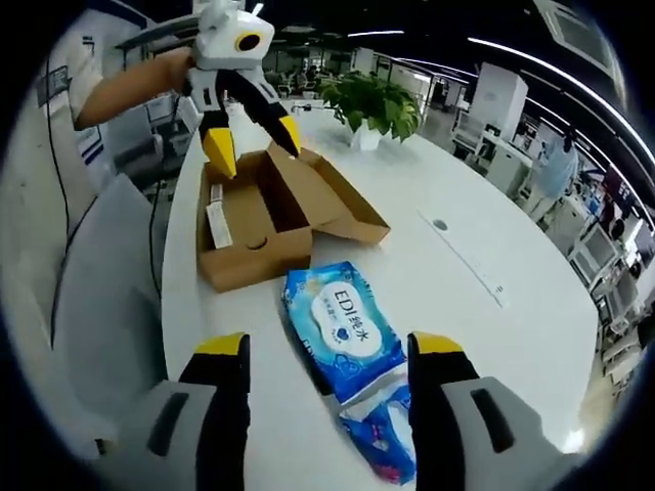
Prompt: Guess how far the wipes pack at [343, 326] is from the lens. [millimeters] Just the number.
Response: 246

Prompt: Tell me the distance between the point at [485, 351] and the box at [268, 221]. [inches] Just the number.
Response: 18.5

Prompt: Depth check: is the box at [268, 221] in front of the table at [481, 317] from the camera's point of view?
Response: nope

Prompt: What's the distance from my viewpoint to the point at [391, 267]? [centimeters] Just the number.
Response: 36.9

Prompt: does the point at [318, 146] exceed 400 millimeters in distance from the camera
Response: yep

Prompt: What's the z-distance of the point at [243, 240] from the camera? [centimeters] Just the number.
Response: 37.2

